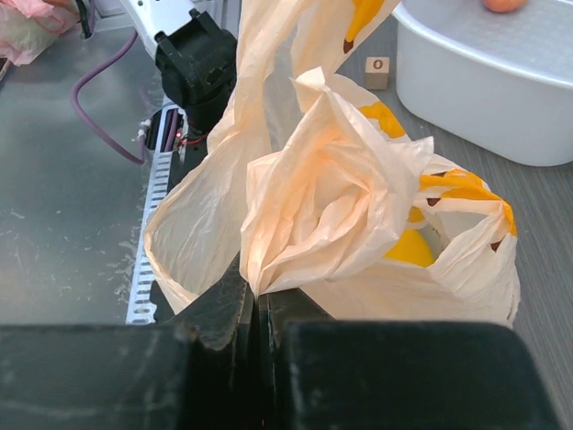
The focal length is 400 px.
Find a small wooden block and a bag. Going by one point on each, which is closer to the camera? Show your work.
Small wooden block: pixel (377, 62), depth ≈ 52.3 cm
Bag: pixel (9, 21), depth ≈ 63.1 cm
Comparison: 52.3 < 63.1
Answer: small wooden block
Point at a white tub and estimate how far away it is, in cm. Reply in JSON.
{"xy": [529, 78], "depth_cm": 32.8}
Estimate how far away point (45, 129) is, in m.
0.602
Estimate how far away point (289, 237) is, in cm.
9.9
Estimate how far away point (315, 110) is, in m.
0.095
